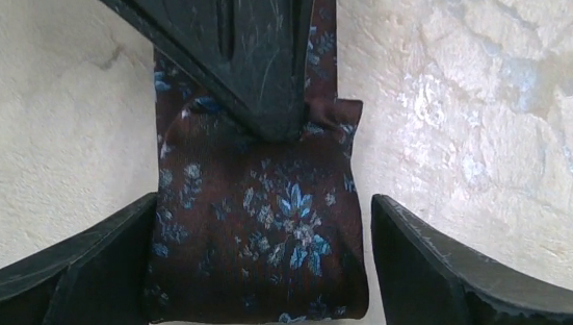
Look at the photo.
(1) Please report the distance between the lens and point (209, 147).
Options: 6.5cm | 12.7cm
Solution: 12.7cm
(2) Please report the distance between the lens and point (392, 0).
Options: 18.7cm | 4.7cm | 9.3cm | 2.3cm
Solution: 18.7cm
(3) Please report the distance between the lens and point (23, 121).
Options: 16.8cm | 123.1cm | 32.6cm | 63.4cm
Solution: 16.8cm
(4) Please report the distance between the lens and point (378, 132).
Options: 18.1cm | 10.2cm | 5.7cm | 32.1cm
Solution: 18.1cm
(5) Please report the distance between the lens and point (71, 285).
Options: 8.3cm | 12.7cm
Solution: 8.3cm
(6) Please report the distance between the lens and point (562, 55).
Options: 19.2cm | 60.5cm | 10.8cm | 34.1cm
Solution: 19.2cm
